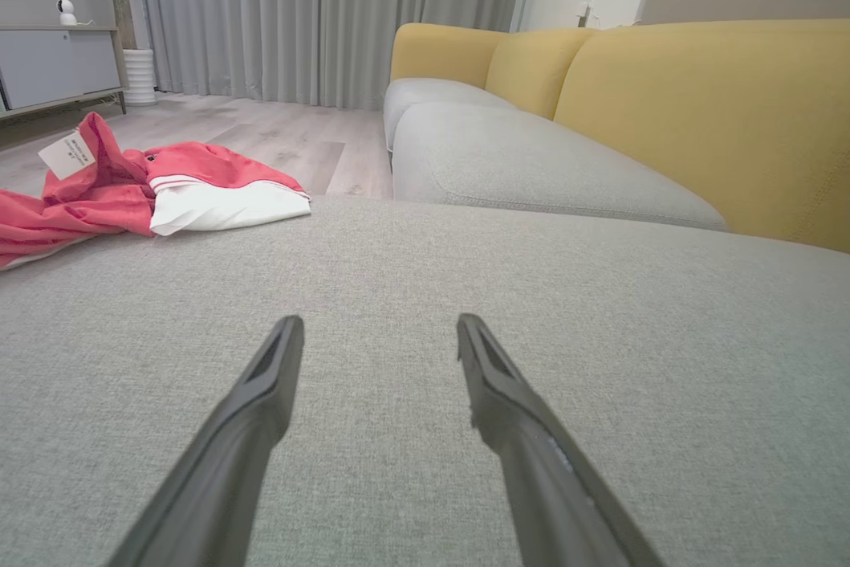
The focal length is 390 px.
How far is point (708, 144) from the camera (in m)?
0.777
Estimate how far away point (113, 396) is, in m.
0.191
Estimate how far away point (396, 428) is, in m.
0.188
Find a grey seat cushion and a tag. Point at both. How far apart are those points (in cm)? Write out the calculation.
Grey seat cushion: pixel (483, 156), depth: about 75.0 cm
Tag: pixel (66, 154), depth: about 29.4 cm
Gap across the image: about 47.1 cm
Depth gap = 75.0 - 29.4 = 45.6 cm
Total distance = sqrt(gap across the image^2 + depth gap^2) = sqrt(47.1^2 + 45.6^2) = 65.6 cm
